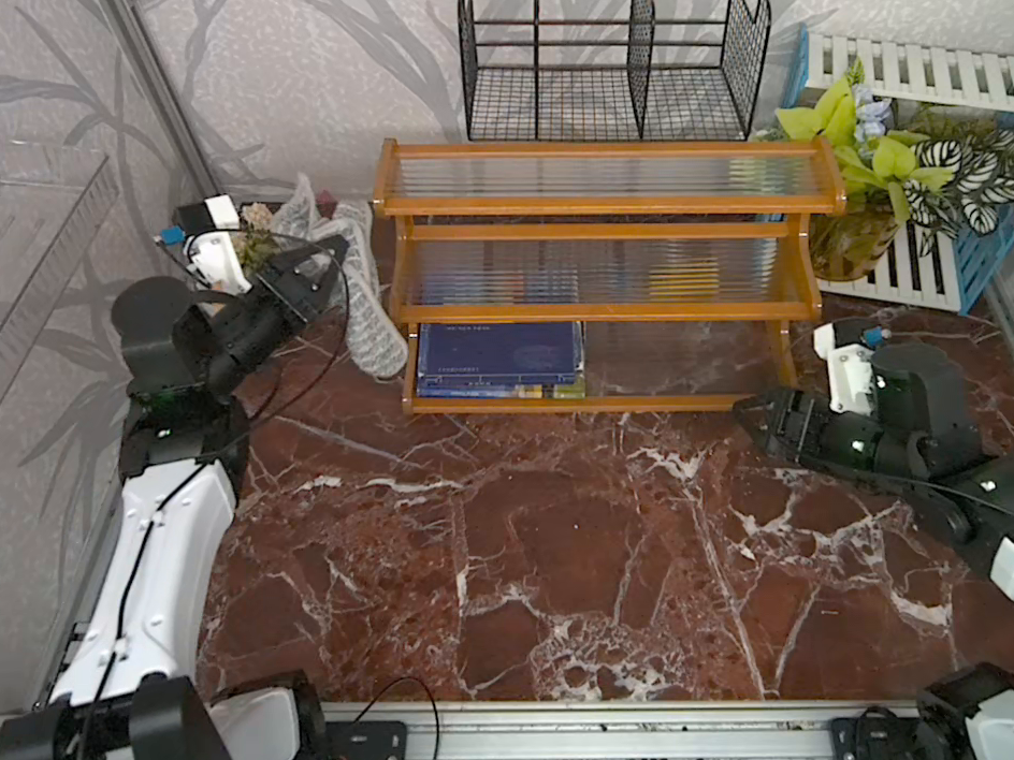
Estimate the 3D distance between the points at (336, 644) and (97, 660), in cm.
43.5
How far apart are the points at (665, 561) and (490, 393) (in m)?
0.285
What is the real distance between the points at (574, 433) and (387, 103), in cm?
54.0
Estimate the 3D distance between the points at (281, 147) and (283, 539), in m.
0.584
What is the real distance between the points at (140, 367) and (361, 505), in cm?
41.3
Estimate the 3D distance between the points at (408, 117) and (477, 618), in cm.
68.5
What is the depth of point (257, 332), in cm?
66.7
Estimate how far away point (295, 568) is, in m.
0.874
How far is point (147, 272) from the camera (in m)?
1.101
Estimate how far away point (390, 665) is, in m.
0.812
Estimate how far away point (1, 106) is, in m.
0.810
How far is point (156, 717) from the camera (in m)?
0.397
